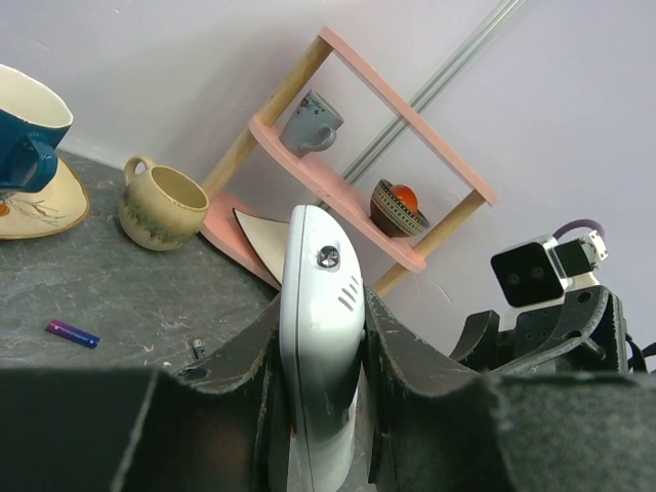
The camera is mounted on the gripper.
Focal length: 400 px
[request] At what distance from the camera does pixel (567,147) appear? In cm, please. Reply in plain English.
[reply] In camera coordinates, pixel (567,147) has a depth of 73.6 cm.
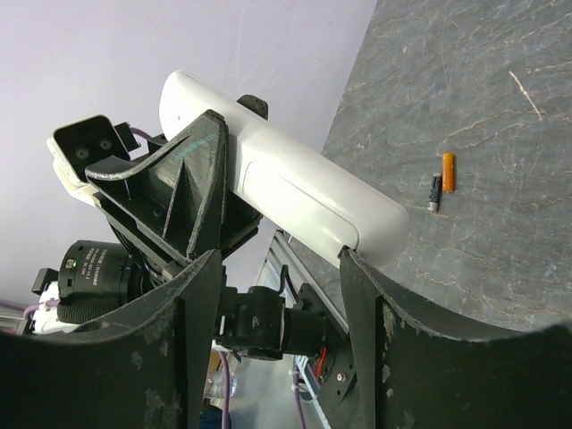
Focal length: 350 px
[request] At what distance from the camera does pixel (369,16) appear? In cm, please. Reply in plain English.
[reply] In camera coordinates, pixel (369,16) has a depth of 66.5 cm.
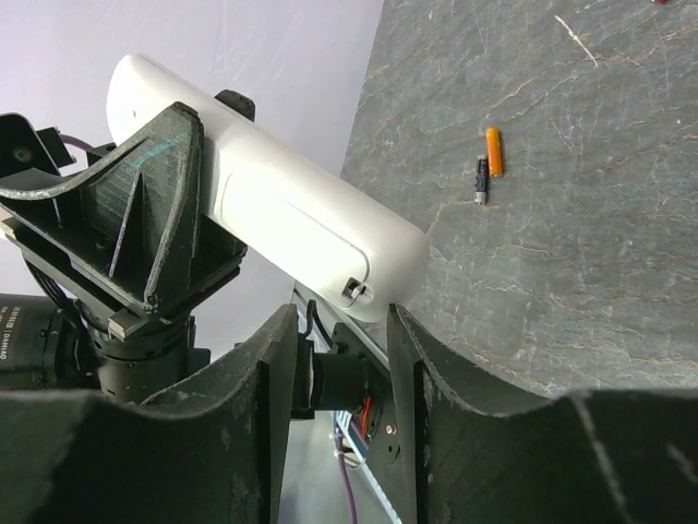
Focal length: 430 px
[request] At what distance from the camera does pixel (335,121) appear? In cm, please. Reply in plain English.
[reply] In camera coordinates, pixel (335,121) has a depth of 69.6 cm.
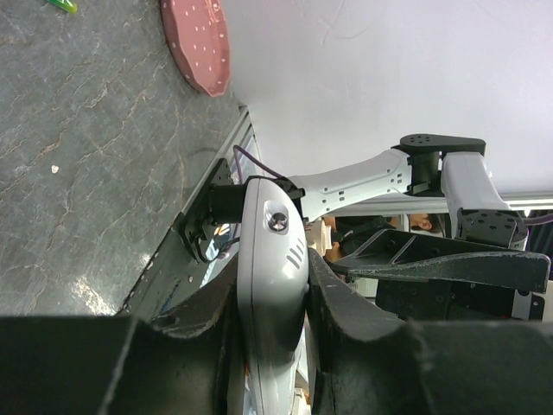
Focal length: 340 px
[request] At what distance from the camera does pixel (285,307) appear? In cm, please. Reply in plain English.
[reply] In camera coordinates, pixel (285,307) has a depth of 10.0 cm.
